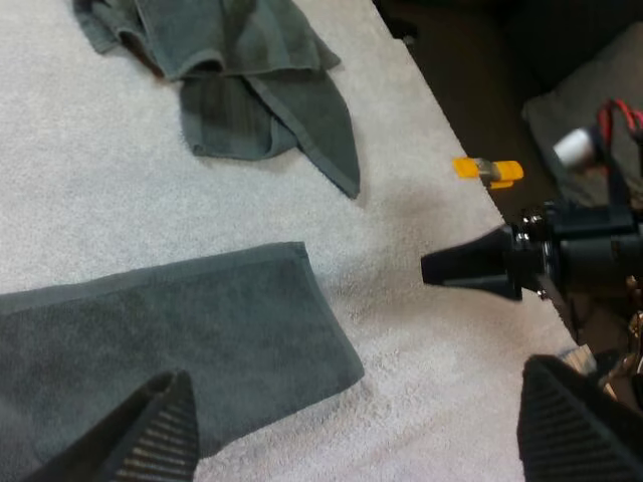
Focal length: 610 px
### From where the camera stands, is the point at x=442, y=151 or the point at x=88, y=35 closer?
The point at x=88, y=35

### From where the camera stands, is the point at x=402, y=82 or the point at x=179, y=291 closer?
The point at x=179, y=291

### From where the camera stands, is the point at x=580, y=441 or the point at x=61, y=183 closer?
The point at x=580, y=441

### What distance separates the point at x=487, y=204 from the camera?
72.7 cm

### Any idea how far the point at x=179, y=291 is from the point at x=88, y=35?
24.1 cm

### Say how far the point at x=442, y=151 is from the point at x=402, y=82.
9.8 cm

